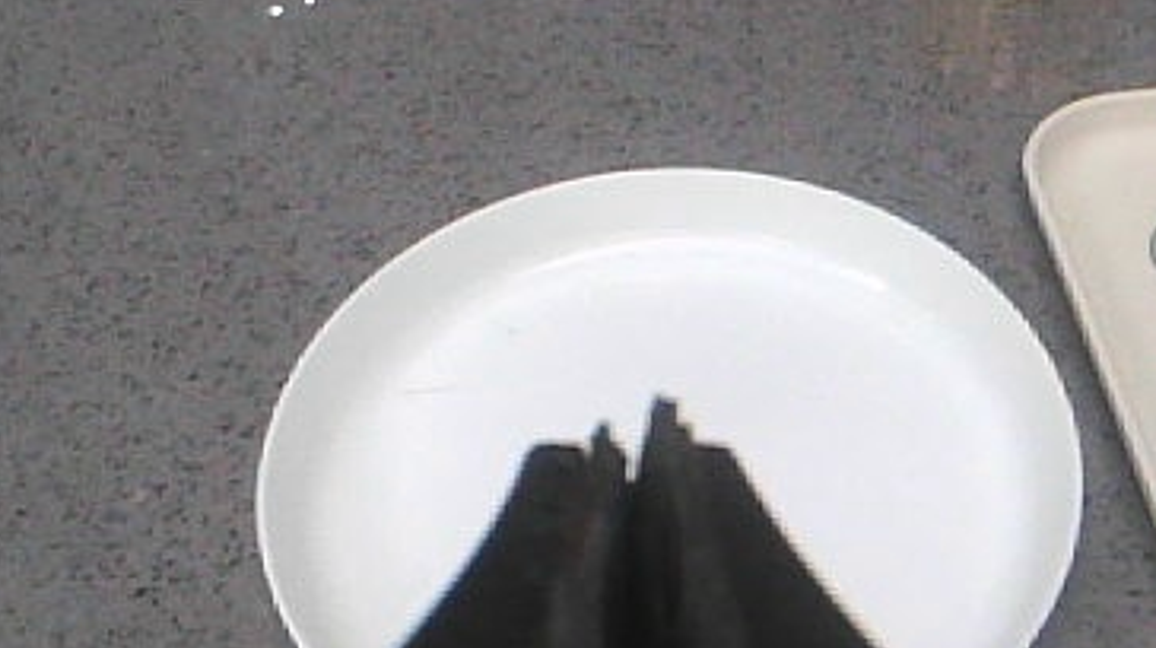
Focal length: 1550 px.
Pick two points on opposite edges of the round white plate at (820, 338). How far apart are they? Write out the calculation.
Real size ~ 18.5 cm
Opposite edges: (273, 425), (1079, 450)
Size in the image = sqrt((1079 - 273)**2 + (450 - 425)**2) = 806 px
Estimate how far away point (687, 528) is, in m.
0.102
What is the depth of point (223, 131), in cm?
48.4
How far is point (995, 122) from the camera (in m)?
0.463
